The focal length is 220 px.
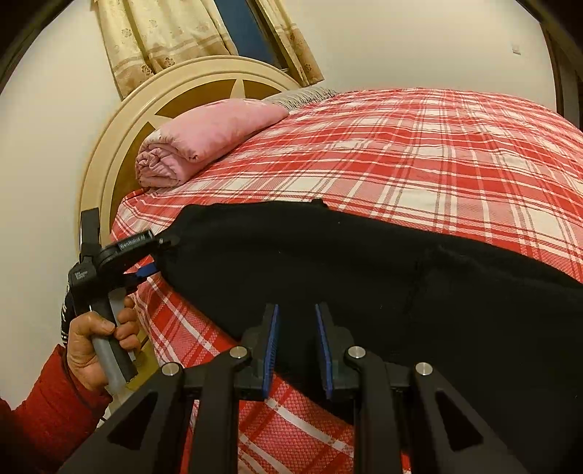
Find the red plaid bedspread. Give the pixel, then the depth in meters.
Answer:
(418, 154), 0.304 meters

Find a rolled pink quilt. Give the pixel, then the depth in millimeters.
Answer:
(204, 135), 571 millimeters

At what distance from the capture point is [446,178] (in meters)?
0.234

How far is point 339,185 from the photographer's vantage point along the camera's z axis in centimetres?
28.9

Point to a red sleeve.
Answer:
[40, 412]

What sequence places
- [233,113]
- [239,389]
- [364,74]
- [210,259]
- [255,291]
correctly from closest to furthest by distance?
[239,389] → [255,291] → [210,259] → [233,113] → [364,74]

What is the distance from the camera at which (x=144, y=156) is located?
2.005 feet

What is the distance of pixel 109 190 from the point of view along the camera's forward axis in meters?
0.723

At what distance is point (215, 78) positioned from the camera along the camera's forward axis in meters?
0.952

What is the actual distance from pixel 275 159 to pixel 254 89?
1.143 metres

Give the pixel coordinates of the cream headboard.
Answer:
(120, 120)

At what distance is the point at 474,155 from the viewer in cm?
25.2

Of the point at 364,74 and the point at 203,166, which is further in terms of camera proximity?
the point at 364,74

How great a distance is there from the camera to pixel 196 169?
61.4 centimetres

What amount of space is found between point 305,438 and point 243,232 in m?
0.205

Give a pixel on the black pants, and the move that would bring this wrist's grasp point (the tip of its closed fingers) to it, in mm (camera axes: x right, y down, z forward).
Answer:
[364, 277], offset (53, -16, 35)

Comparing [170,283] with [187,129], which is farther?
[187,129]

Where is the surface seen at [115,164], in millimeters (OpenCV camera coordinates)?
(-804, -392, 714)

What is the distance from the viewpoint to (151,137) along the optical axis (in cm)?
57.3

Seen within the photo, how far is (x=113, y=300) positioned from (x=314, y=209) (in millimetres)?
250

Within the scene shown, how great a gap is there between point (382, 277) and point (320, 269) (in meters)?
0.052

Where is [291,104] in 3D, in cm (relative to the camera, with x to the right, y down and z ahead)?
(-1.1, -74.6, 96.8)
